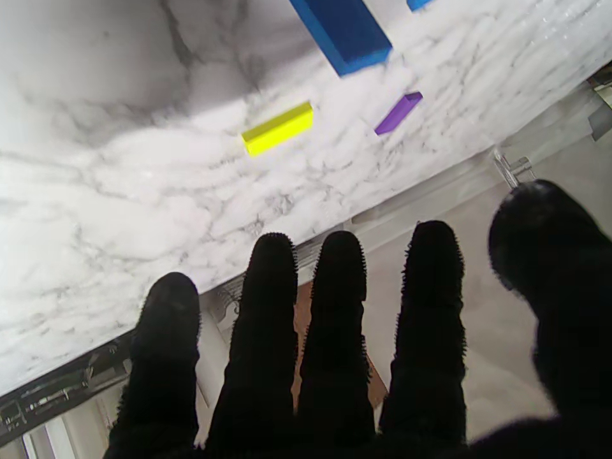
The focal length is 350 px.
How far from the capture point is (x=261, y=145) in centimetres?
21.0

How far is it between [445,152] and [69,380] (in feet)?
2.304

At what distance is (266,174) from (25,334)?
251 mm

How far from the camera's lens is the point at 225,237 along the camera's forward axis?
36.0 cm

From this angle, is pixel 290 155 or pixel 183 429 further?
pixel 290 155

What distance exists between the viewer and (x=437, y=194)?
76.2cm

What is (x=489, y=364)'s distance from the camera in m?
0.635

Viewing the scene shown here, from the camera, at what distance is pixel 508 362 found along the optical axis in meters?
0.642

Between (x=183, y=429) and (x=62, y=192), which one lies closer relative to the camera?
(x=183, y=429)

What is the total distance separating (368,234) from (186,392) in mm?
616

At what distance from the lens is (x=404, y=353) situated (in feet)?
0.374

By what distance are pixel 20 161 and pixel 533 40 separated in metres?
0.385

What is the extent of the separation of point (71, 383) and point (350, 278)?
605mm

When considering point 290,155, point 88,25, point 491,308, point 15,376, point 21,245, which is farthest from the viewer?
point 491,308

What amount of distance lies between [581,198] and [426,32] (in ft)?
2.883

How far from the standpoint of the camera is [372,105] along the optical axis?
257mm

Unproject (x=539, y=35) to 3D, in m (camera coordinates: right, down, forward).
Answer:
(0.211, -0.175, 0.302)

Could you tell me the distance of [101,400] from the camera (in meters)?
0.539

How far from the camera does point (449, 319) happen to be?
114 mm

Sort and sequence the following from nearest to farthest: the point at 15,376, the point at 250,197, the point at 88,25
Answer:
the point at 88,25, the point at 250,197, the point at 15,376

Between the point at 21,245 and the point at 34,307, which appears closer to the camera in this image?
the point at 21,245

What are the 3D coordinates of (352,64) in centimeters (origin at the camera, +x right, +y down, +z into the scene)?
(1.5, -5.2, 11.0)

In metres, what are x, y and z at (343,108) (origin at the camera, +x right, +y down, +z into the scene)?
(0.026, -0.083, 0.237)
